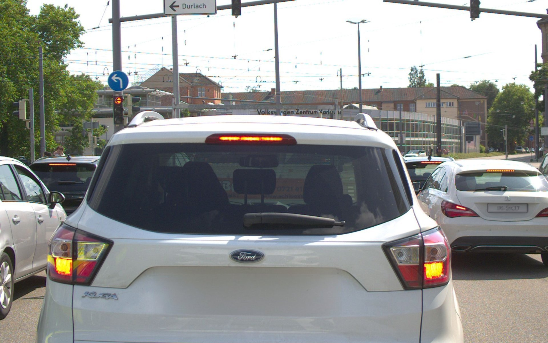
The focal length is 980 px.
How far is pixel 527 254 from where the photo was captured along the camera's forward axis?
12.6 m

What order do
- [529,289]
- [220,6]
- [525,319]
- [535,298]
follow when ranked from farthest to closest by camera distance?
1. [220,6]
2. [529,289]
3. [535,298]
4. [525,319]

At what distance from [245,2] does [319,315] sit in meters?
24.7

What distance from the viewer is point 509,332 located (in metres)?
8.46

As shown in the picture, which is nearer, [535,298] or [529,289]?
[535,298]

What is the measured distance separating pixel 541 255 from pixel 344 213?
32.7ft

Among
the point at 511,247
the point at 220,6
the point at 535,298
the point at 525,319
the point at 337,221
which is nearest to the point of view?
the point at 337,221

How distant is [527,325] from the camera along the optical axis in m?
8.85

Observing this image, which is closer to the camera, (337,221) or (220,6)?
(337,221)

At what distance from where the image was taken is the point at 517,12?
28315 millimetres

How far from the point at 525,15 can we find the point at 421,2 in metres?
3.04

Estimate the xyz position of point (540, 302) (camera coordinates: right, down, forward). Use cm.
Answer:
(279, 139, 1017)

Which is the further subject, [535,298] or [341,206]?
[535,298]

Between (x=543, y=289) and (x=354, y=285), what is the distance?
318 inches

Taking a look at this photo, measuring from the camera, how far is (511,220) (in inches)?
485

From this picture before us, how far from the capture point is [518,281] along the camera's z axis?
11.7m

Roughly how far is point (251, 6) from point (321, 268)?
24.9 metres

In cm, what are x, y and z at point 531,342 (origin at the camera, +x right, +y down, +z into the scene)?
(214, 143, 806)

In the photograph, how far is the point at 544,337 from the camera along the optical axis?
8296mm

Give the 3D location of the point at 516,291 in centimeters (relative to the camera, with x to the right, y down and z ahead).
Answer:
(274, 137, 1097)

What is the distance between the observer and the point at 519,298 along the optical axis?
1037cm

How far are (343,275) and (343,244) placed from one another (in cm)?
12

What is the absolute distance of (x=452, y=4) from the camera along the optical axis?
2823 centimetres
